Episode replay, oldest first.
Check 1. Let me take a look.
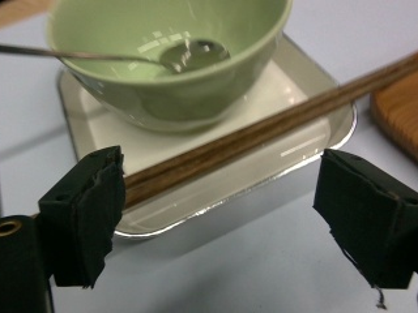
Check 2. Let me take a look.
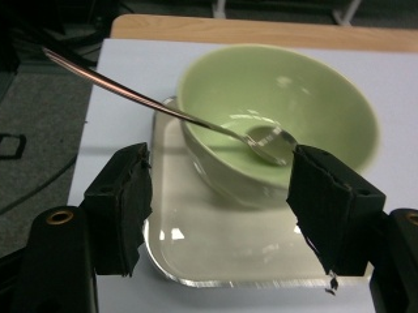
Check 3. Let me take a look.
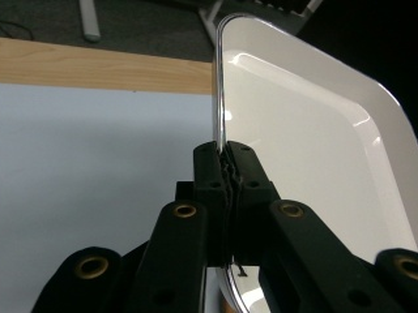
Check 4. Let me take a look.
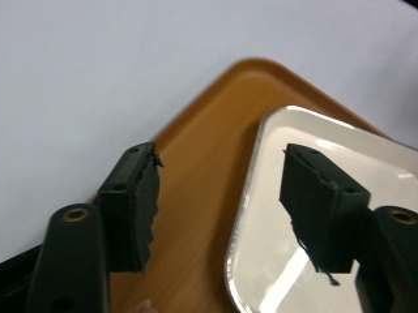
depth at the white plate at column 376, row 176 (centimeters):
23
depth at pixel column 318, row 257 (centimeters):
8
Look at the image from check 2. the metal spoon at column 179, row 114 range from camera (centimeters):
15
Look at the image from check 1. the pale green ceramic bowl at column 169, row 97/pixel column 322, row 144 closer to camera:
pale green ceramic bowl at column 169, row 97
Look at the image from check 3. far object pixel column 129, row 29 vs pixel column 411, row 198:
pixel column 129, row 29
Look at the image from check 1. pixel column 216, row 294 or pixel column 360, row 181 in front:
pixel column 360, row 181
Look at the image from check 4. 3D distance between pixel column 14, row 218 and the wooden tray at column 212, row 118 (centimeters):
15
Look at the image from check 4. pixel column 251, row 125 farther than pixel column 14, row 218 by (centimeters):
6
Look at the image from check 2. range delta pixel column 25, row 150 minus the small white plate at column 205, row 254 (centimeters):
74
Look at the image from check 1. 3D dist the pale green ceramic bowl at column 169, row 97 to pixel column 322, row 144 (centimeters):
10
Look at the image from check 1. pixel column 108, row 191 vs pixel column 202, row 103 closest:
pixel column 108, row 191
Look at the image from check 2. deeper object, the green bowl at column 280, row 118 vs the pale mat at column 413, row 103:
pale mat
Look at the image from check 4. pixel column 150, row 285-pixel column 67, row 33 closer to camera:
pixel column 150, row 285
